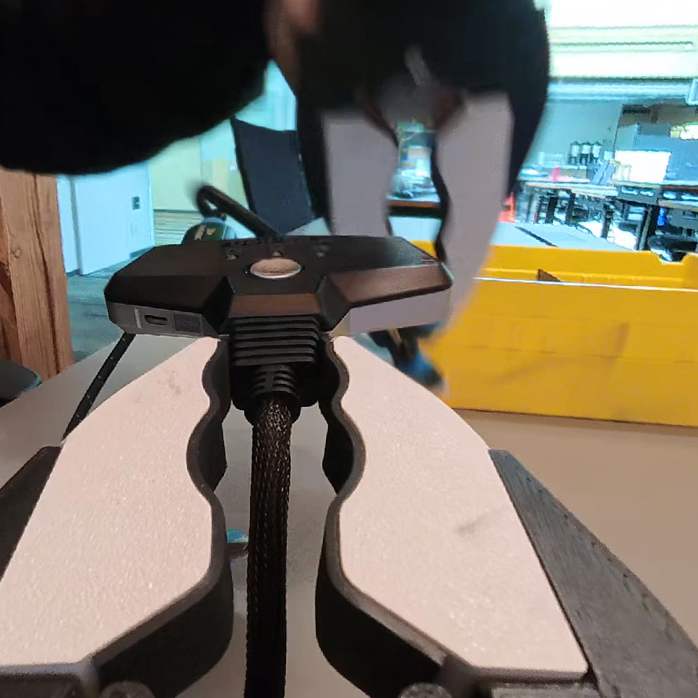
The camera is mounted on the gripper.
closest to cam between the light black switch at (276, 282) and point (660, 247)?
Closer: the light black switch at (276, 282)
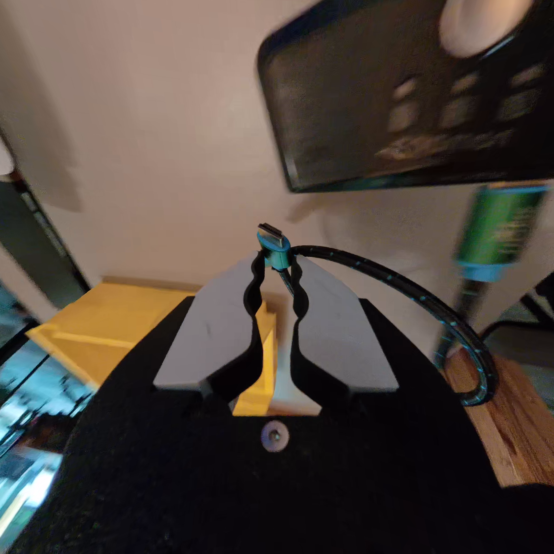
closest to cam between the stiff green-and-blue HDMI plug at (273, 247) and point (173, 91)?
Closer: the stiff green-and-blue HDMI plug at (273, 247)
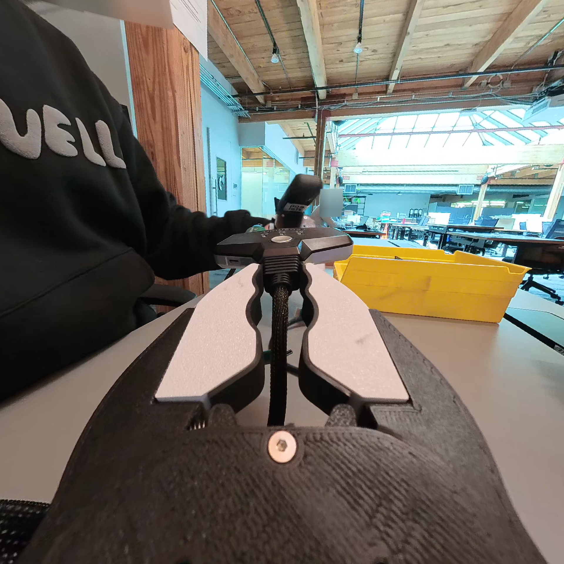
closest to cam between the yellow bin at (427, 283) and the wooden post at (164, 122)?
Closer: the yellow bin
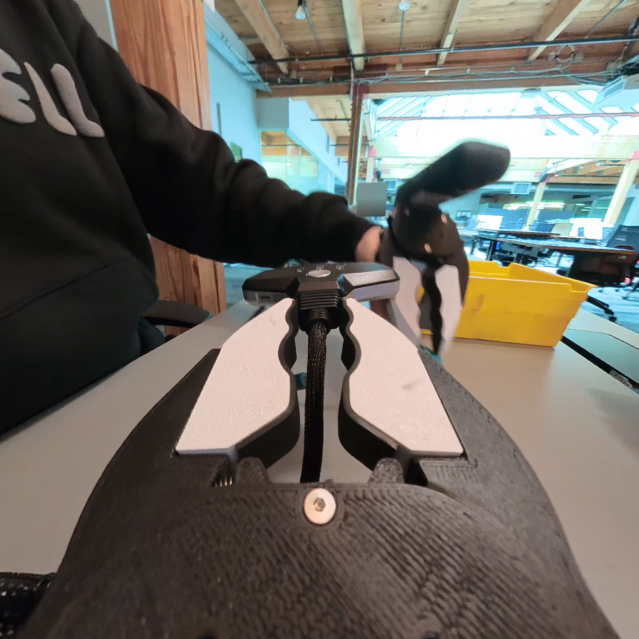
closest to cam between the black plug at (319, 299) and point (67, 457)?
Closer: the black plug at (319, 299)
